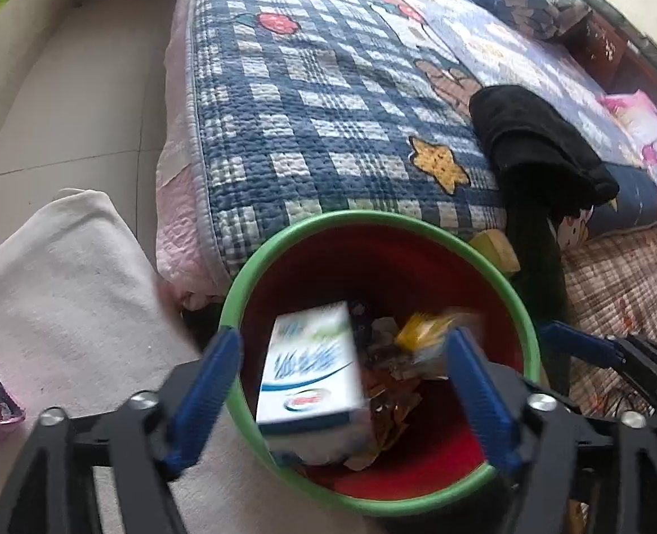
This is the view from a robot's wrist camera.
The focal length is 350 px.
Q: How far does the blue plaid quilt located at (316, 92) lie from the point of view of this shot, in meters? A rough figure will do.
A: 0.41
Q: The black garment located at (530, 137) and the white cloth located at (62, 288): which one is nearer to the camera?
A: white cloth
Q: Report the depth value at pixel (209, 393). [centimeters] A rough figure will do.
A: 9
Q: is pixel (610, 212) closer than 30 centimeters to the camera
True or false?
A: False.
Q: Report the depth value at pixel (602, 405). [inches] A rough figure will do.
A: 17
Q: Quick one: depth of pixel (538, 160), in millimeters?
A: 370
